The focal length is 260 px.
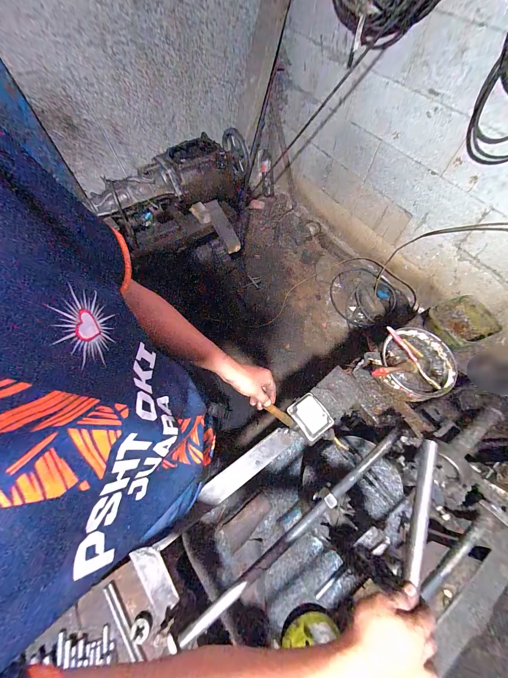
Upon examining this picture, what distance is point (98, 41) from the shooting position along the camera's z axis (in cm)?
115.9

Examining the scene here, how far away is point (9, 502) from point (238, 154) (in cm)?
129.1

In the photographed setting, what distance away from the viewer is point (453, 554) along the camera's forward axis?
476mm

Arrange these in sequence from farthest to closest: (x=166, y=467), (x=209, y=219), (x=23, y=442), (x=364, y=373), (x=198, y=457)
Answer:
1. (x=209, y=219)
2. (x=364, y=373)
3. (x=198, y=457)
4. (x=166, y=467)
5. (x=23, y=442)

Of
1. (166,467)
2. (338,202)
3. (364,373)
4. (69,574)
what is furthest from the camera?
(338,202)

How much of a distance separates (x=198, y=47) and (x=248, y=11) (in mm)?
300

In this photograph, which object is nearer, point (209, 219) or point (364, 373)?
point (364, 373)

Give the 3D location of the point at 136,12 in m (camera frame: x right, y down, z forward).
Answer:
(-0.528, -1.470, 1.176)

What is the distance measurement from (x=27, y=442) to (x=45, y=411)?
0.82 inches

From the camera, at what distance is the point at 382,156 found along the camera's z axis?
4.193 feet

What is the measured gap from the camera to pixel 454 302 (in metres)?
0.730

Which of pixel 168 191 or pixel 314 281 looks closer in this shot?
pixel 168 191

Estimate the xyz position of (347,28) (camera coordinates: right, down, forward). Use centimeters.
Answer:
(38.3, -127.6, 107.4)

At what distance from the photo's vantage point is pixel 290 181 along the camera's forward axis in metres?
1.834

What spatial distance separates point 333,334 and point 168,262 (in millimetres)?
993

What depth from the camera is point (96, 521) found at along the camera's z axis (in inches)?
9.71

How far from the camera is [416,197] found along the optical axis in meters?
1.249

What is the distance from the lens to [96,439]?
0.733ft

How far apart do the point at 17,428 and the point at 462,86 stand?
4.805 feet

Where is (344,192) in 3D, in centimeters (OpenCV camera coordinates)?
(54.8, -88.8, 158.4)

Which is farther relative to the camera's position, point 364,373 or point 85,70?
point 85,70

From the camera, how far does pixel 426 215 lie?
4.102 ft

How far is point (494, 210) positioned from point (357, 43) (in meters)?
0.871
